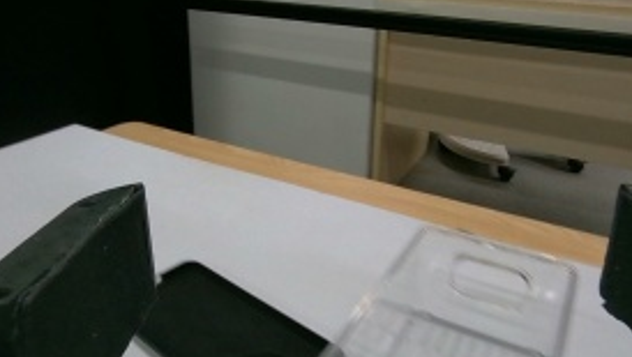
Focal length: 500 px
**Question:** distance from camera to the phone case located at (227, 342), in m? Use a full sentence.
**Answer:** From the viewpoint of this photo, the phone case located at (227, 342) is 0.340 m away.

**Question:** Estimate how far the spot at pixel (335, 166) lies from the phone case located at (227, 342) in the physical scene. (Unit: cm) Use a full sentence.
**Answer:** The straight-line distance between the phone case located at (227, 342) and the spot at pixel (335, 166) is 145.5 cm.

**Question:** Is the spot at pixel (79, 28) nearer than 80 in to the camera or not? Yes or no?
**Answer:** yes

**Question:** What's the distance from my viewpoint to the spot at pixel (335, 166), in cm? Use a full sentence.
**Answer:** The spot at pixel (335, 166) lies at roughly 178.2 cm from the camera.

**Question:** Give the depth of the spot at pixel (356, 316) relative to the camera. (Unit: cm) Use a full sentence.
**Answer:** The spot at pixel (356, 316) appears at a camera distance of 26.0 cm.

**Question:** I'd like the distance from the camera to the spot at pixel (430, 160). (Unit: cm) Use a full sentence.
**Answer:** Along the camera's viewing axis, the spot at pixel (430, 160) is 216.3 cm out.

